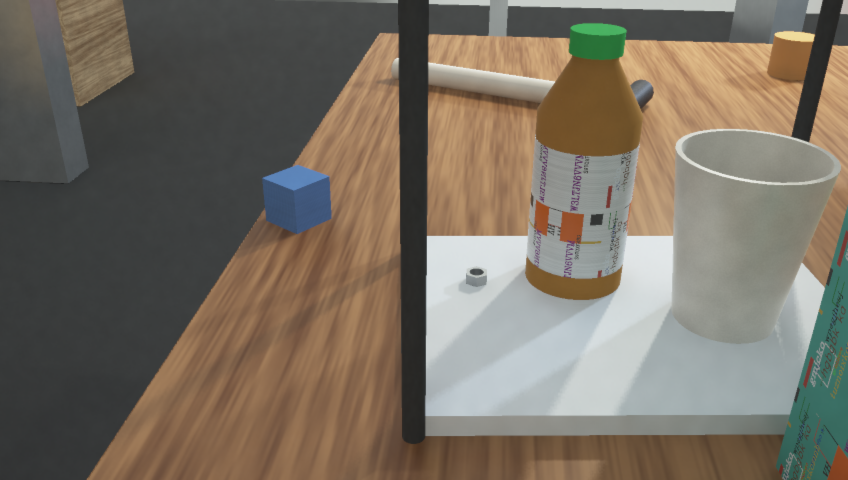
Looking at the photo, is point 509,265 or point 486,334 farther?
point 509,265

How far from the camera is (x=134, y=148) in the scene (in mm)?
2660

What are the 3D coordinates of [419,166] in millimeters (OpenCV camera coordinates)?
(-2, -29, 316)

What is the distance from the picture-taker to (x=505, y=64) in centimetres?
100.9

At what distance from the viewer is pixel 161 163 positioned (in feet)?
8.338

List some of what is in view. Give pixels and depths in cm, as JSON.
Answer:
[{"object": "bottle", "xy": [584, 170], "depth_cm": 43.8}, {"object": "cylinder", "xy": [790, 55], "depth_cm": 94.3}]

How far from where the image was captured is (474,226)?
593 millimetres

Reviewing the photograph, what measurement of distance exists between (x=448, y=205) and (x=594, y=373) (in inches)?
9.66

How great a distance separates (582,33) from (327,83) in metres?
3.033

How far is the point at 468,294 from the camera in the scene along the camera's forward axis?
482mm

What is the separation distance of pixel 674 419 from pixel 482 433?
0.093m

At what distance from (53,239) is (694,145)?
77.56 inches

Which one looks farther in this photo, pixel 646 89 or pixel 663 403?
pixel 646 89

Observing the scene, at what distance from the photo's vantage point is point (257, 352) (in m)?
0.448

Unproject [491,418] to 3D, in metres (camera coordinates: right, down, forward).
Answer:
(0.033, 0.086, 0.382)

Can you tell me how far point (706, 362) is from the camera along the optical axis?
0.421 m

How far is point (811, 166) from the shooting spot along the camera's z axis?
1.404 feet

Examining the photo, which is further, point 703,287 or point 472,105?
point 472,105
